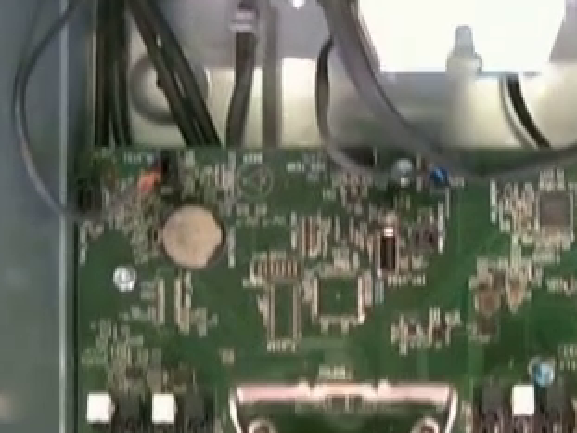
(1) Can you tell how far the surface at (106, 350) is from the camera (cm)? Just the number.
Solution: 26
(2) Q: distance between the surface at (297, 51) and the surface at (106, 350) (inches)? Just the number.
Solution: 5
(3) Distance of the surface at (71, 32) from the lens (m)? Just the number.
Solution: 0.26
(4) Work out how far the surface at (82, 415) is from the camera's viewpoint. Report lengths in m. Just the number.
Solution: 0.26
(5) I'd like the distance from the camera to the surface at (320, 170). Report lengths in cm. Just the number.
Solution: 25
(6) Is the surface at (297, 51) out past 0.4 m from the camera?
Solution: no
